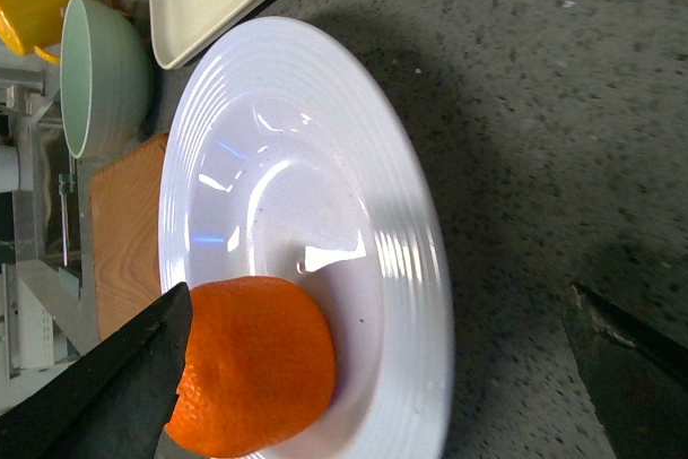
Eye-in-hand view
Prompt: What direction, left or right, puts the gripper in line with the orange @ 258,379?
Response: left

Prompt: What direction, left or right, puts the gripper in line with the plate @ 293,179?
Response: left

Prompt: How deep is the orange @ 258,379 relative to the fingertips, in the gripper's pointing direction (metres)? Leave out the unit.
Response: 0.031

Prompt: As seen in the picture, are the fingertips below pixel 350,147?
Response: yes

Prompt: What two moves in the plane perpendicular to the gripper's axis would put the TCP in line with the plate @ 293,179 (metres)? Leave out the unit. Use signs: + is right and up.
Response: (-0.026, -0.034)

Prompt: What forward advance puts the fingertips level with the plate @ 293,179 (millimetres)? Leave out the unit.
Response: 116

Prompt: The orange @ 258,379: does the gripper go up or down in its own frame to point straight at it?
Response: down

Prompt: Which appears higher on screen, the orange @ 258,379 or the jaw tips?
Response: the jaw tips

